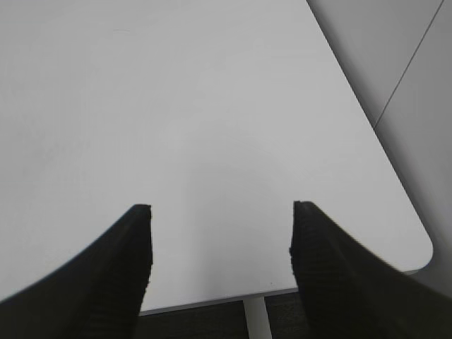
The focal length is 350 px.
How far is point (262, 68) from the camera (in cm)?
53.3
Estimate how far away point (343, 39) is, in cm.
56.2
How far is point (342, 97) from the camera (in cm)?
50.2
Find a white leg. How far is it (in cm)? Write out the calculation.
Position in the image: (258, 324)
Edges: (247, 320), (267, 317)
Apparent size = sqrt((267 - 247)^2 + (320 - 317)^2) = 20 px
Real size ≈ 6.9 cm
Depth = focal length * real size / apparent size = 350 * 6.9 / 20 = 120.8 cm
